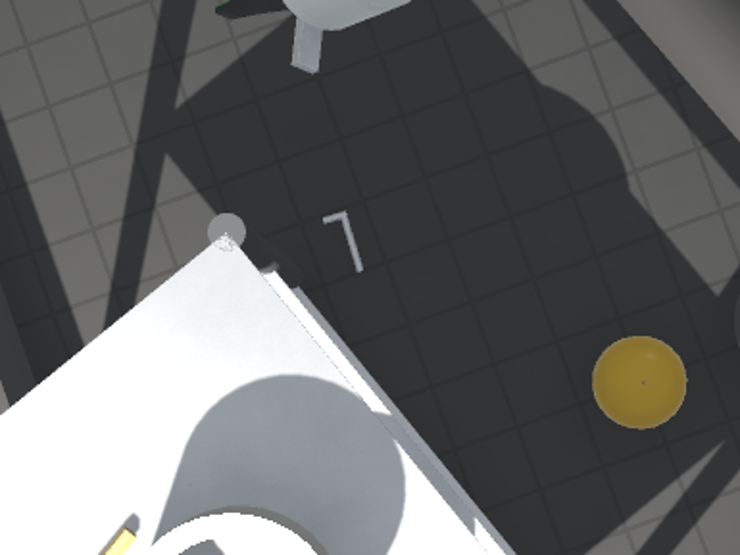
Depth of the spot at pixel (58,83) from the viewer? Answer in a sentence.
In camera coordinates, the spot at pixel (58,83) has a depth of 1.49 m.

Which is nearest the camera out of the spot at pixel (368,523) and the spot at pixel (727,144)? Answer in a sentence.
Comparing the spot at pixel (368,523) with the spot at pixel (727,144), the nearer to the camera is the spot at pixel (368,523).

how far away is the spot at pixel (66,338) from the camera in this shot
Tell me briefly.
The depth of the spot at pixel (66,338) is 1.48 m.

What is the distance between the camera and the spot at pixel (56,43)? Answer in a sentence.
Seen from the camera, the spot at pixel (56,43) lies at a depth of 1.49 m.

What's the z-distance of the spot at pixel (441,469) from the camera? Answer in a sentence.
The estimated depth of the spot at pixel (441,469) from the camera is 1.46 m.

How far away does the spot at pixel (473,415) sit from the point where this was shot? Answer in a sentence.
From where the picture was taken, the spot at pixel (473,415) is about 1.47 m away.

